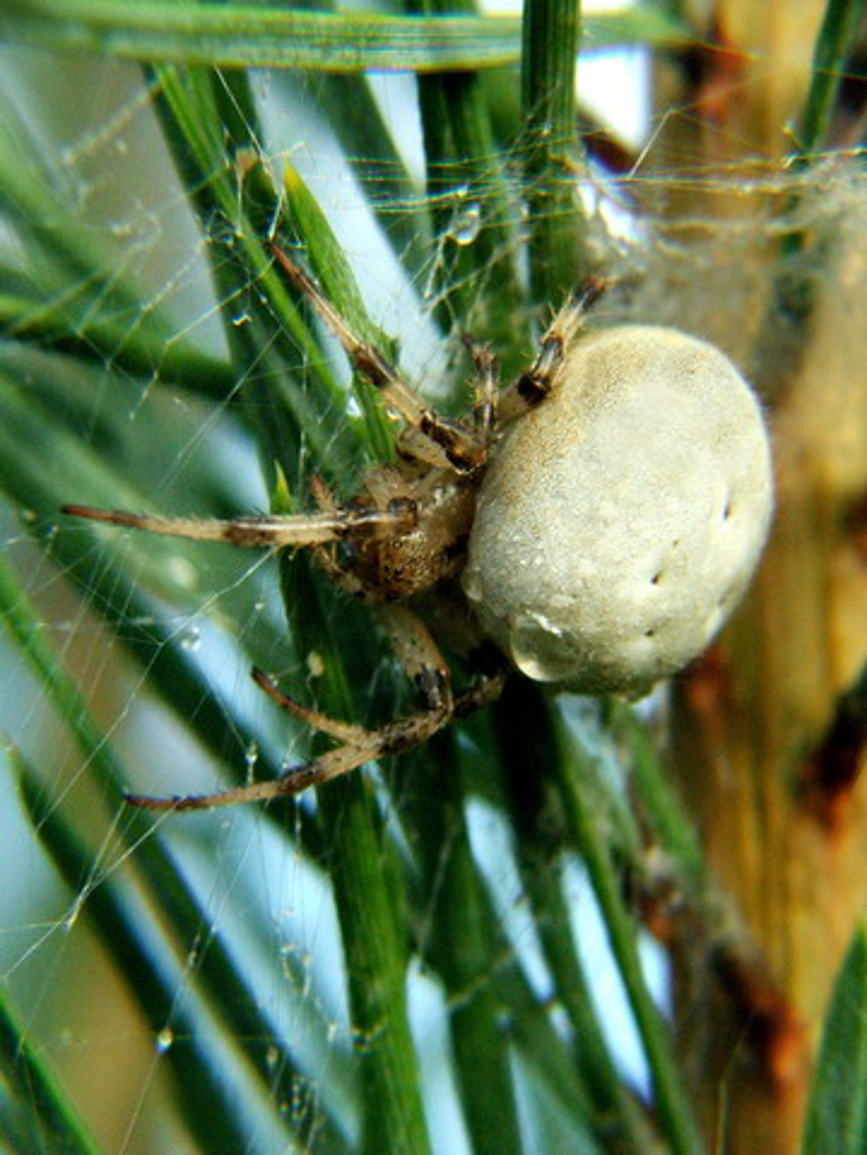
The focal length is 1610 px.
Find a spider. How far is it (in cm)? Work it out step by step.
Location: (526, 525)
Edges: (131, 795), (757, 419)
Span in the image = √((757 − 131)² + (795 − 419)²) = 730 px
Actual span ≈ 2.1 cm
Depth = focal length × actual span ÷ span in the image = 1610 × 2.1 ÷ 730 = 4.6 cm
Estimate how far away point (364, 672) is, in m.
0.049
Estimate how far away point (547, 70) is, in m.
0.041
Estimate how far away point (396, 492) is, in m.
0.050
